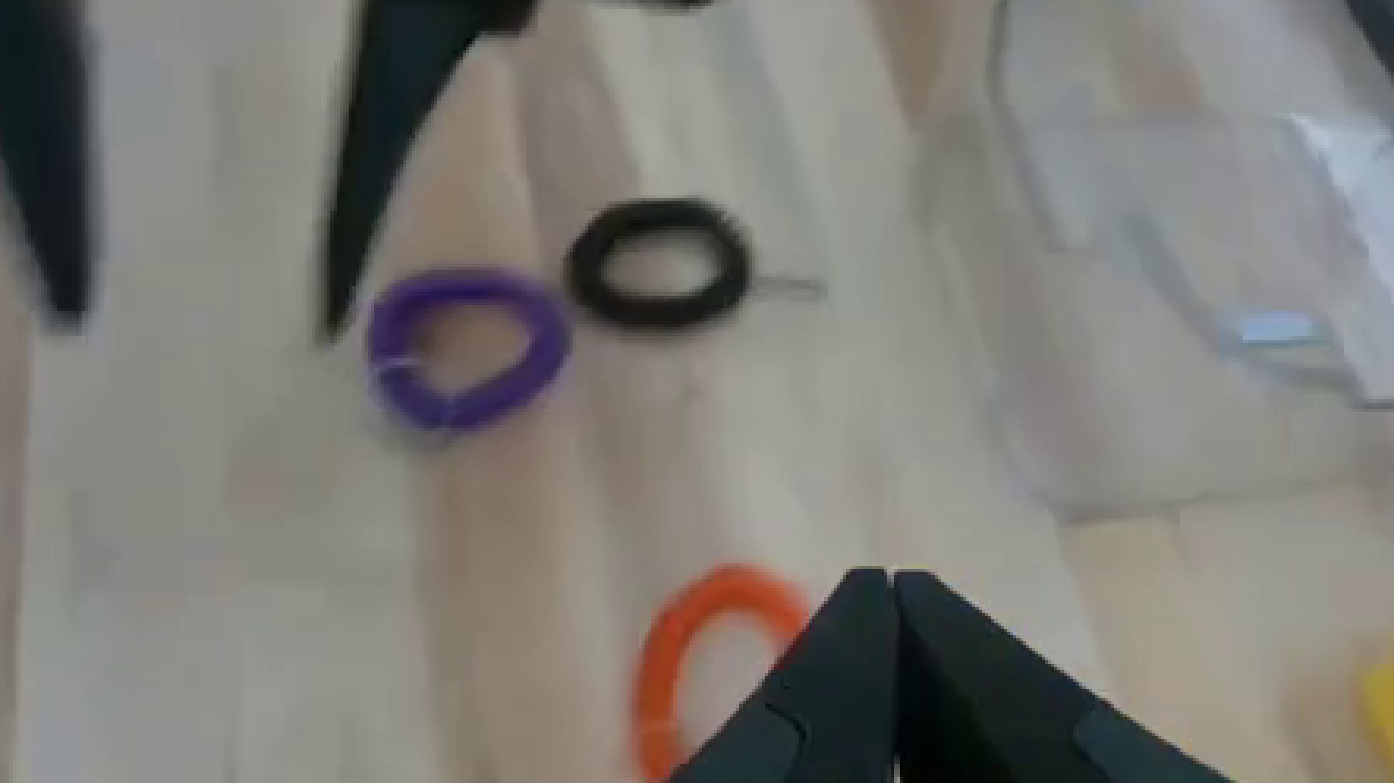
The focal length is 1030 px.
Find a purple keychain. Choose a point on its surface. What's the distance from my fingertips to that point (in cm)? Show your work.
Where the fingertips would meet: at (894, 606), depth ≈ 10.9 cm
Purple keychain: at (435, 410), depth ≈ 26.8 cm
Ahead = object depth - fingertip depth = 26.8 - 10.9 = 15.9 cm
Right of the fingertips ≈ -10.5 cm
Down from the fingertips ≈ -2.4 cm
Distance = sqrt(ahead^2 + right^2 + down^2) = sqrt(15.9^2 + (-10.5)^2 + (-2.4)^2) = 19.2 cm
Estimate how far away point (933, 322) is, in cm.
31.9
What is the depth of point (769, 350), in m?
0.302
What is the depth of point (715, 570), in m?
0.265
